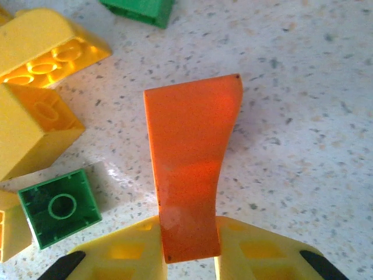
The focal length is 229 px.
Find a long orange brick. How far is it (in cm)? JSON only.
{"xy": [192, 169], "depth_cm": 7.9}
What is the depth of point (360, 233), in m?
0.11
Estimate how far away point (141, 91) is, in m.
0.12
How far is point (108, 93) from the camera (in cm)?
12.8
